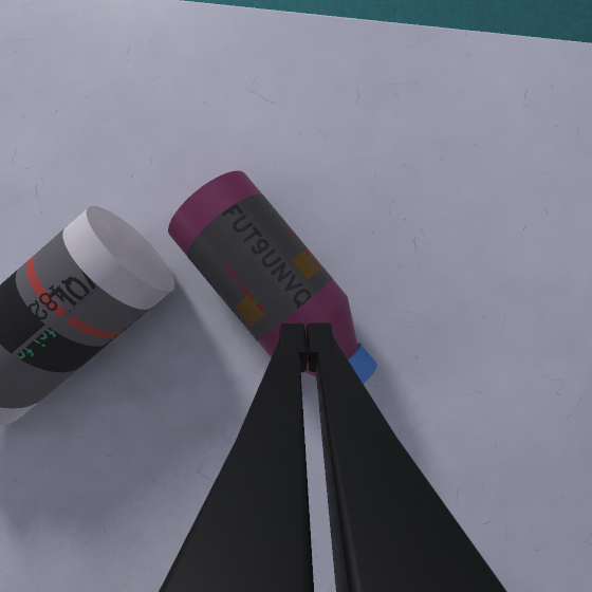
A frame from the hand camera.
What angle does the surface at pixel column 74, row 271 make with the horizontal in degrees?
2°
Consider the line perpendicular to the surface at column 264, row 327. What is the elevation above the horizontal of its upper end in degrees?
55°
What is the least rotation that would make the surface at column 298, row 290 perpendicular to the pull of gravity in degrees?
22°
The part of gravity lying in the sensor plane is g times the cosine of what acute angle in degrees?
86°
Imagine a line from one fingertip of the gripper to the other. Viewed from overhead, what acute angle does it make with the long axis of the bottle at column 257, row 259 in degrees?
51°
